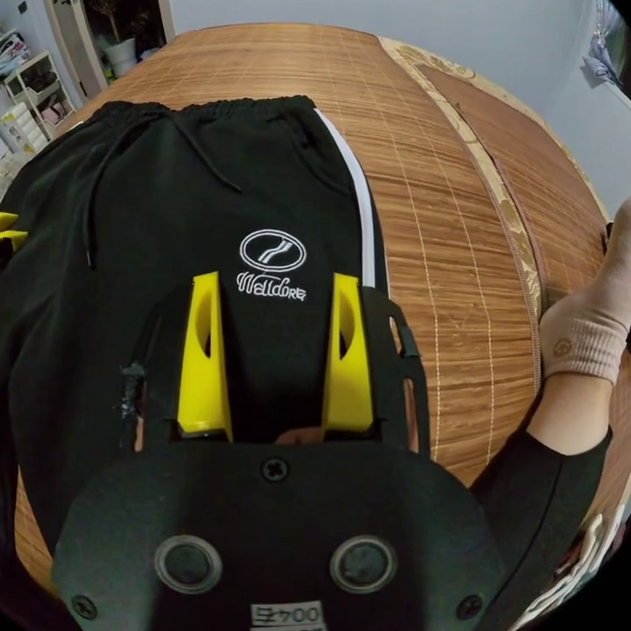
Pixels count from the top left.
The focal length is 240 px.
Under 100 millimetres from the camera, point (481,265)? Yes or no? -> No
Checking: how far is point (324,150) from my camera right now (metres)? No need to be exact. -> 0.22 metres
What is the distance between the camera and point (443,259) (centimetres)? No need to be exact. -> 25 centimetres
